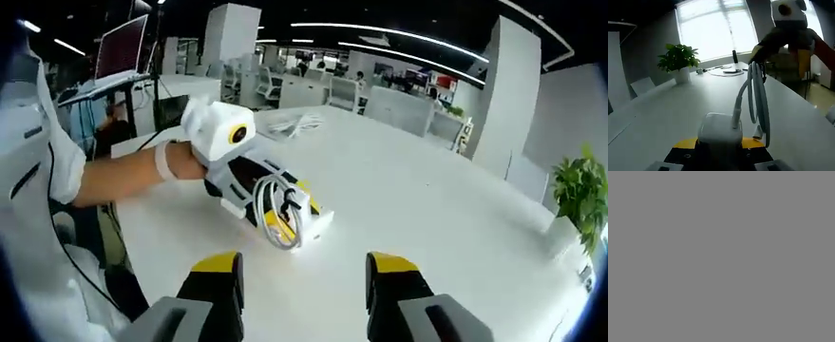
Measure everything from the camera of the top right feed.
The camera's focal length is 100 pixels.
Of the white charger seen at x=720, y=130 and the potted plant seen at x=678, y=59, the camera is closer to the white charger.
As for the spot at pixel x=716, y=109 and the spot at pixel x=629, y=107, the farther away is the spot at pixel x=629, y=107.
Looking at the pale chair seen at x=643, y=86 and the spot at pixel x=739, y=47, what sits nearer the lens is the pale chair seen at x=643, y=86.
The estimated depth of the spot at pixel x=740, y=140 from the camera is 7 centimeters.
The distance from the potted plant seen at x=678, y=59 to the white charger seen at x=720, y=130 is 78 centimeters.
